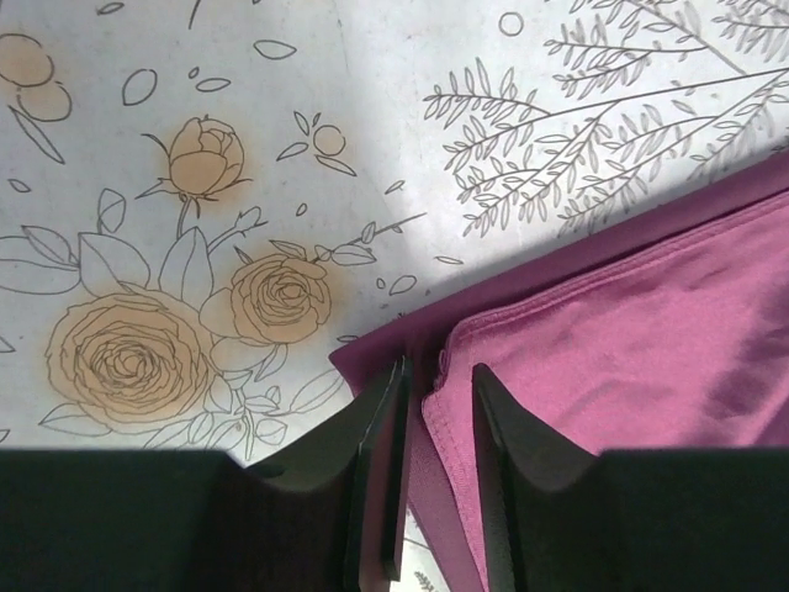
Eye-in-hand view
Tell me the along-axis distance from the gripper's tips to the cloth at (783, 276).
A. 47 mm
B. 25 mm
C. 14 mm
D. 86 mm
A

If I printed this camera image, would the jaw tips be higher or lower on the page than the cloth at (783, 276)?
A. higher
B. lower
B

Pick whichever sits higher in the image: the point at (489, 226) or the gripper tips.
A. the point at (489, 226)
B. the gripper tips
A

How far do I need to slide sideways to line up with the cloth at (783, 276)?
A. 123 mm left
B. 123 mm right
B

